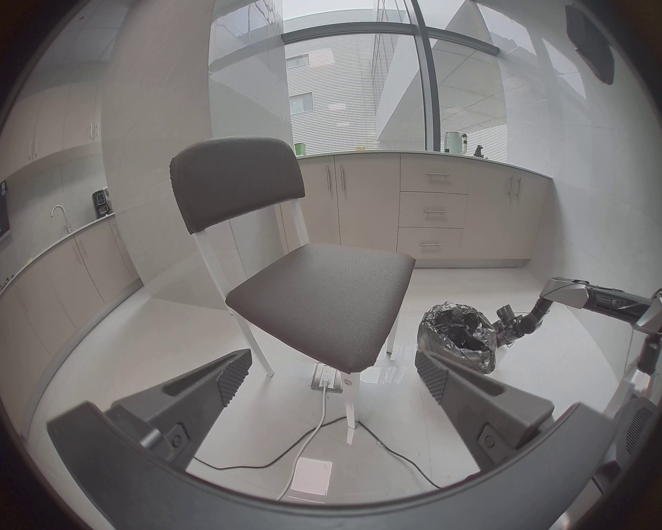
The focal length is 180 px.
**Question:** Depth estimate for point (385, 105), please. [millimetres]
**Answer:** 1115 millimetres

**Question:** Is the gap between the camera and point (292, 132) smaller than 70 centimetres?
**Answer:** Nope

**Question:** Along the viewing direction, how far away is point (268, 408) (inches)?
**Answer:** 19.9 inches

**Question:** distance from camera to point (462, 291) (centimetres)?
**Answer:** 96.9 centimetres

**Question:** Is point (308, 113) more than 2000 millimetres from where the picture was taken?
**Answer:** Nope

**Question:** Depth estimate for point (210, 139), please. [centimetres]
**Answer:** 31.1 centimetres

